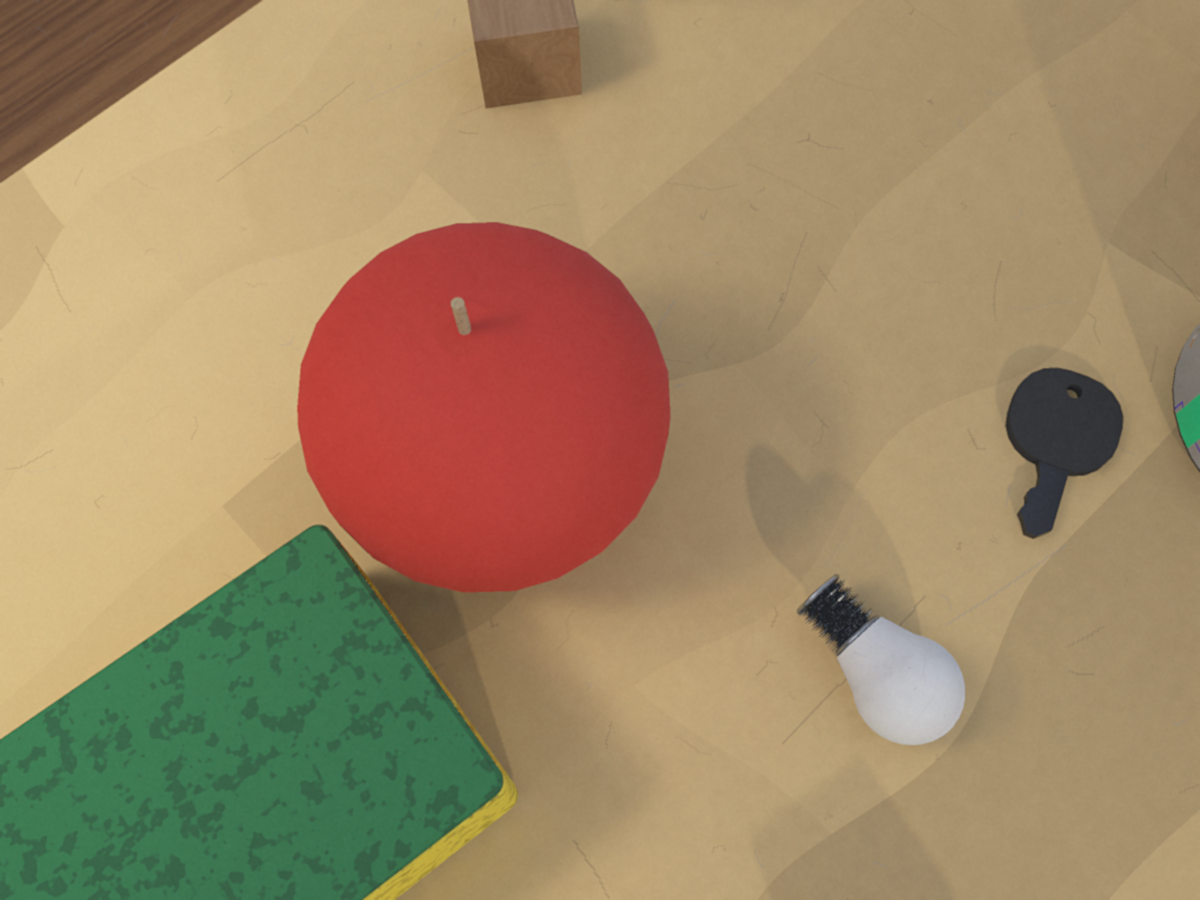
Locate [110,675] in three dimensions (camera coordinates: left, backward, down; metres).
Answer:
(0.100, -0.228, 0.046)

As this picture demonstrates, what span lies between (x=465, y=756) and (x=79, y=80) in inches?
44.47

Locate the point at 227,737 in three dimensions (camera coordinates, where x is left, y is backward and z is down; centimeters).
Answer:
(7.5, -22.3, 5.8)

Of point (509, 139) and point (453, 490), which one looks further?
point (509, 139)

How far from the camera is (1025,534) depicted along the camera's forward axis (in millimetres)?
276

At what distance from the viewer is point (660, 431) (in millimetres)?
238

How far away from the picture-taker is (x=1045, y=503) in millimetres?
277

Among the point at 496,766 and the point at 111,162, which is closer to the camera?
the point at 496,766

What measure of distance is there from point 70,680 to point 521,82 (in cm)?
20.0

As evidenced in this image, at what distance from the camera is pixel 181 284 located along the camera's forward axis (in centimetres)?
30.9

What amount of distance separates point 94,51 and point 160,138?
96.2 cm

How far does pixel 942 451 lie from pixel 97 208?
9.62 inches

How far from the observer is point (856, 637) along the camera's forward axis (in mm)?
250

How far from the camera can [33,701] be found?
26.7 cm

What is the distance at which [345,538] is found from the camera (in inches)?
11.05

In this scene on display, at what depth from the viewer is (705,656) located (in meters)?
0.27

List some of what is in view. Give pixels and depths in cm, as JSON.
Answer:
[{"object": "key", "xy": [1060, 437], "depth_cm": 28.3}, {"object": "bulb", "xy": [888, 668], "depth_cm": 24.4}]
